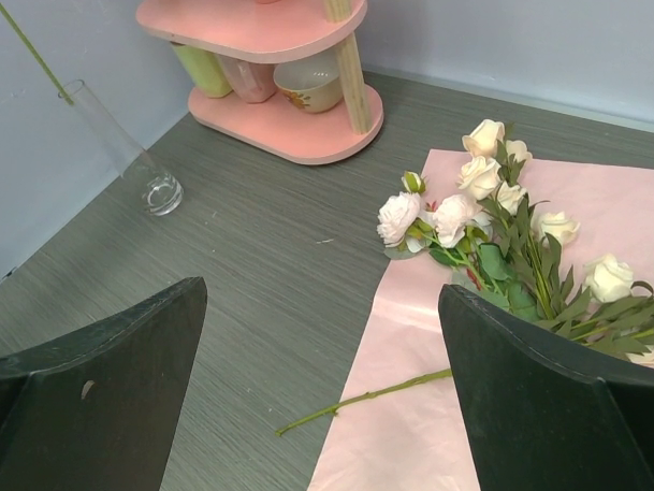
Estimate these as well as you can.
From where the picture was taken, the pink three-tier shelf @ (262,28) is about 50.1 centimetres away.
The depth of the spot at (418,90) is 66.6 centimetres.
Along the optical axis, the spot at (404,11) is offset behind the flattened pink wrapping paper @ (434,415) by 24.4 centimetres.
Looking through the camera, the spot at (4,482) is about 6.3 centimetres away.
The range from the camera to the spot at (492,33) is 58.3 centimetres.
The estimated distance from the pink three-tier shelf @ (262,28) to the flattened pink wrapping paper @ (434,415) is 46.9 centimetres.
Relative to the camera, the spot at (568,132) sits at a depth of 54.4 centimetres.
